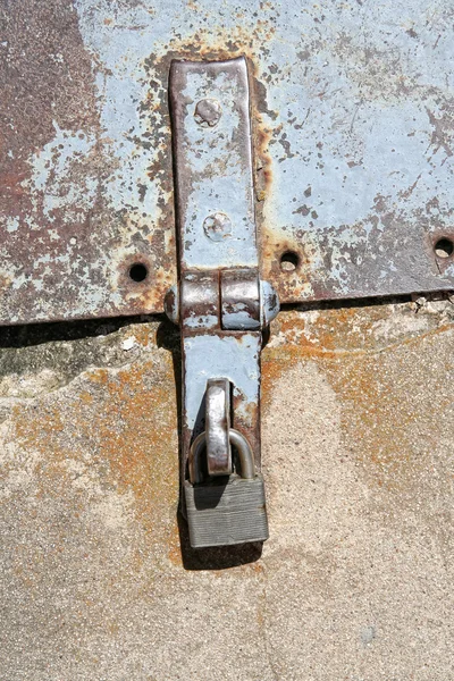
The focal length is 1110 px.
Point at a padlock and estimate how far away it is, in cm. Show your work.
Location: (225, 499)
Edges: (227, 544), (229, 429)
Apparent size = √((229 - 227)² + (544 - 429)²) = 115 px
Physical size ≈ 5.9 cm
Distance = focal length × physical size / apparent size = 1110 × 5.9 / 115 = 56.9 cm
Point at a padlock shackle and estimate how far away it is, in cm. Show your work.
Location: (235, 443)
Edges: (188, 457), (252, 453)
Apparent size = √((252 - 188)² + (457 - 453)²) = 64 px
Physical size ≈ 3.2 cm
Distance = focal length × physical size / apparent size = 1110 × 3.2 / 64 = 55.5 cm
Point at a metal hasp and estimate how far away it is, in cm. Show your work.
Location: (217, 303)
Edges: (210, 65), (227, 541)
Apparent size = √((227 - 210)² + (541 - 65)²) = 476 px
Physical size ≈ 24.8 cm
Distance = focal length × physical size / apparent size = 1110 × 24.8 / 476 = 57.8 cm
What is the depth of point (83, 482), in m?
0.602
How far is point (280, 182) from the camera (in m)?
0.605
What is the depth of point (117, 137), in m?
0.608
